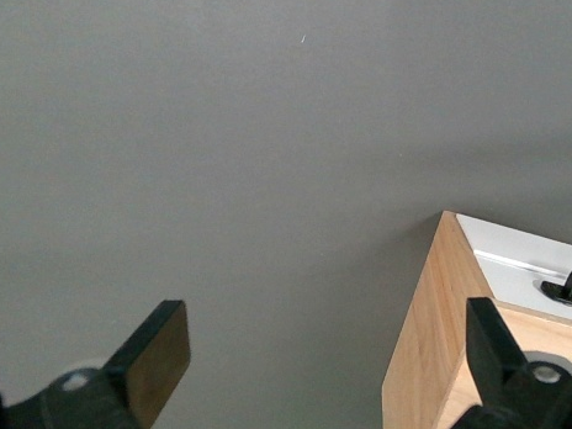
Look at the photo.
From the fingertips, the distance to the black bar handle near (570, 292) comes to 0.316 metres.
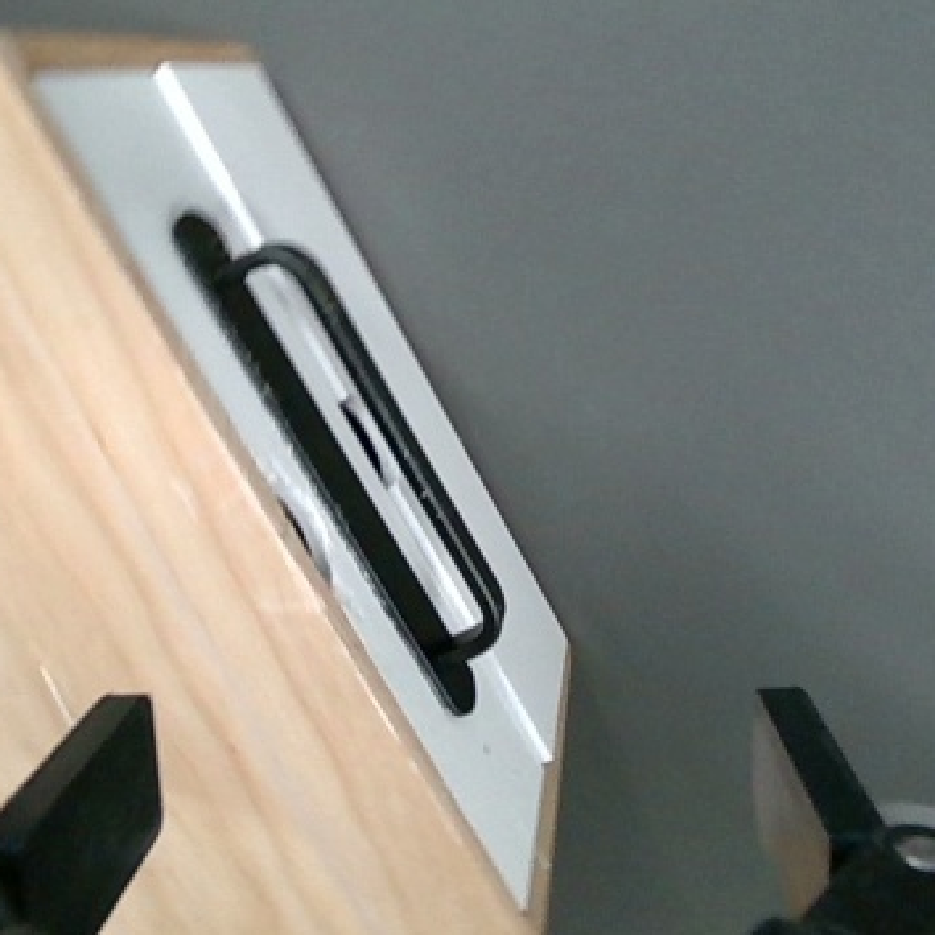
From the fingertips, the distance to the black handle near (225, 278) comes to 0.217 metres.
